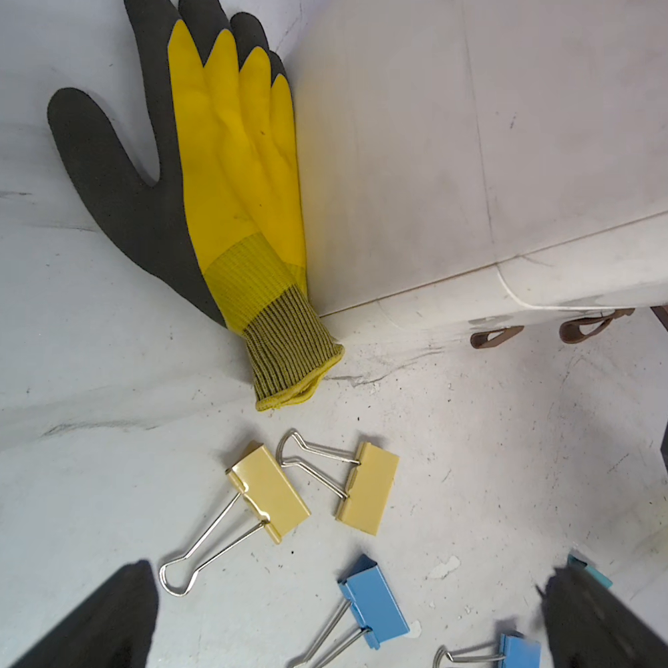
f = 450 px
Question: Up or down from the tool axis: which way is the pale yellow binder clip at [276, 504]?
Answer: down

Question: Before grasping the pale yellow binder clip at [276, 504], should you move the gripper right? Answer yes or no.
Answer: no

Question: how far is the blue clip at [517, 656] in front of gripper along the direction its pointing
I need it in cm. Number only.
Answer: 14.9

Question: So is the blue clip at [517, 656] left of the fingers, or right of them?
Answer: right

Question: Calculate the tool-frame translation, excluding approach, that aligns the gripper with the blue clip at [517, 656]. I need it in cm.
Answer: right 12.7, down 28.9

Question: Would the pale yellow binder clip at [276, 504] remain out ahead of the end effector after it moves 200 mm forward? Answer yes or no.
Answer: no

